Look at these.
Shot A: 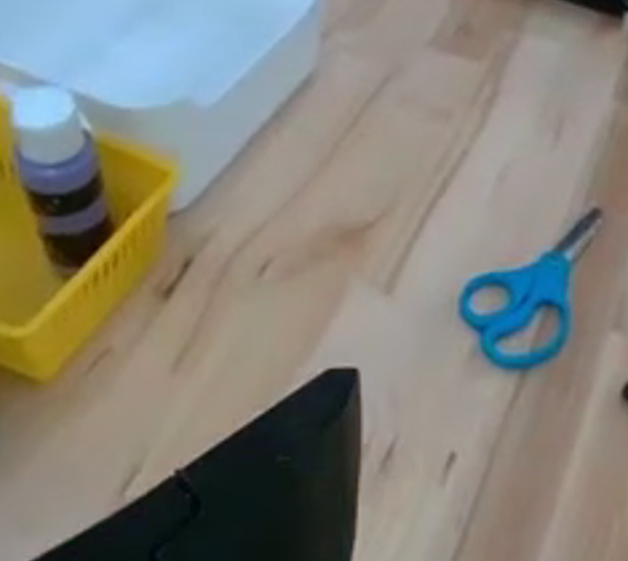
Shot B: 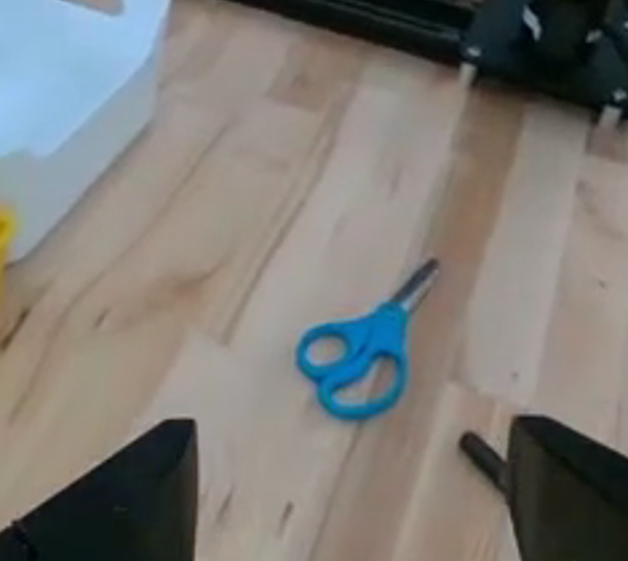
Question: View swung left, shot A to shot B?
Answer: no

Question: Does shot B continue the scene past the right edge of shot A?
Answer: yes

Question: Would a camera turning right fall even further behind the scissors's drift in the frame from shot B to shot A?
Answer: no

